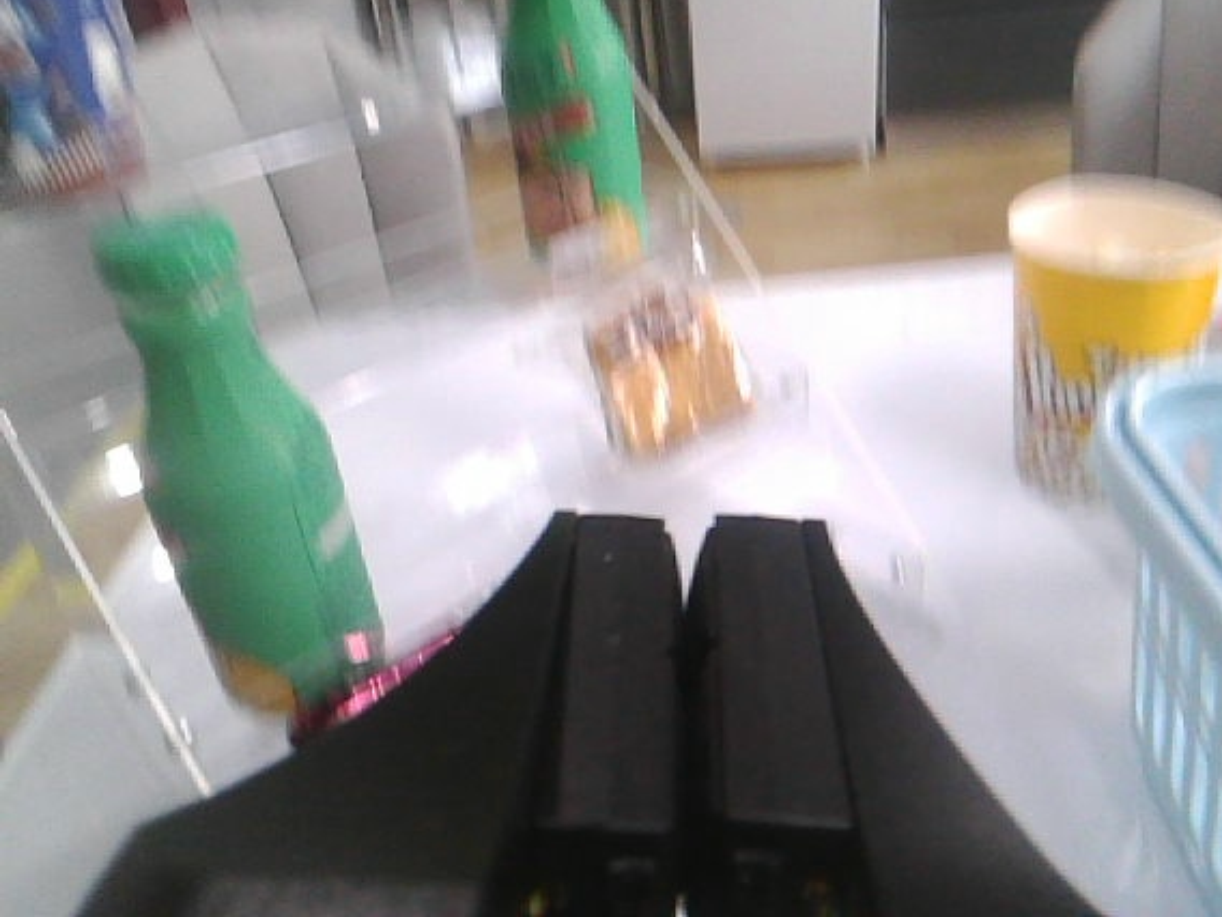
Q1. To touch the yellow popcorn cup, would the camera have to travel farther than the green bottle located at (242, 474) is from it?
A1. yes

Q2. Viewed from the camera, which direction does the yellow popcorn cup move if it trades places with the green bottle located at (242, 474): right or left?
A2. left

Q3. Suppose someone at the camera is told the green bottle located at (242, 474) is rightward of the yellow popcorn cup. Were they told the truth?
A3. no

